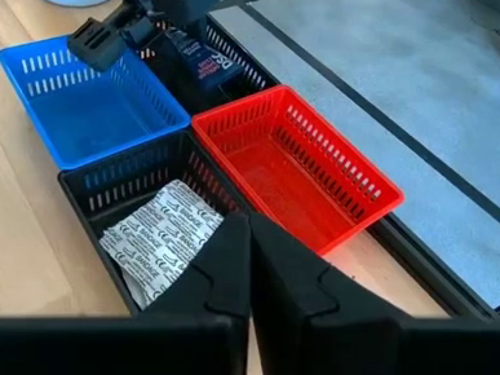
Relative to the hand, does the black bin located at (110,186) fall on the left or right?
left
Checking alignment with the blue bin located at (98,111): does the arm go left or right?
left
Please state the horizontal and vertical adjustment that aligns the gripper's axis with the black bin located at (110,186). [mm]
left by 90 mm, down by 83 mm
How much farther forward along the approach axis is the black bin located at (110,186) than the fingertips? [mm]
~213 mm
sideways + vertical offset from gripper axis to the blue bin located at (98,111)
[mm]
left by 120 mm, down by 46 mm
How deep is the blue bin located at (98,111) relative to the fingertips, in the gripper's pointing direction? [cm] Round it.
~31 cm
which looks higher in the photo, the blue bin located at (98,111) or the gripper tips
the blue bin located at (98,111)
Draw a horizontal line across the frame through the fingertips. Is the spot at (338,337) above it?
no
